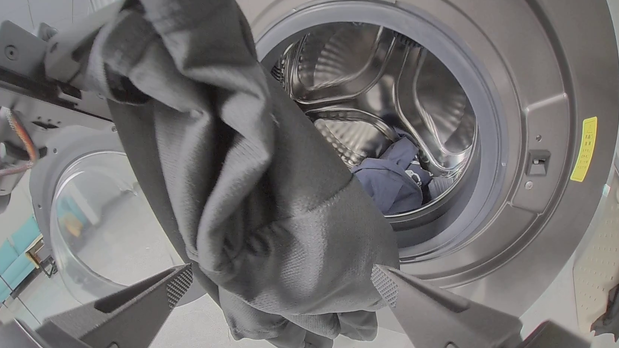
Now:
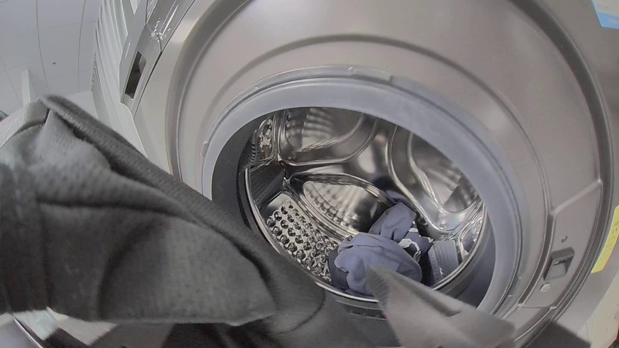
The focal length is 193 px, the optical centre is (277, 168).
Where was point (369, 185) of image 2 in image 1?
[377, 121]
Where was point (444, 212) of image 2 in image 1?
[444, 151]
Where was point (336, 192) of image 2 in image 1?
[344, 132]
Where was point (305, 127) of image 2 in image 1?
[317, 69]
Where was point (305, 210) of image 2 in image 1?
hidden
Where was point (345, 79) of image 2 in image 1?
[362, 2]
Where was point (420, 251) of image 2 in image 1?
[421, 182]
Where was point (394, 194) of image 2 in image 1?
[399, 131]
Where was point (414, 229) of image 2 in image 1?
[416, 162]
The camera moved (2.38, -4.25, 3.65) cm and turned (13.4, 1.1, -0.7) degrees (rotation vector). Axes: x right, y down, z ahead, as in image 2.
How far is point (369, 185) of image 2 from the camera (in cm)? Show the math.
In image 1: (377, 121)
Lens distortion: too large to triangulate
Depth: about 39.2 cm
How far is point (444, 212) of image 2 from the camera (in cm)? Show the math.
In image 1: (444, 151)
Lens distortion: too large to triangulate
Depth: about 31.7 cm
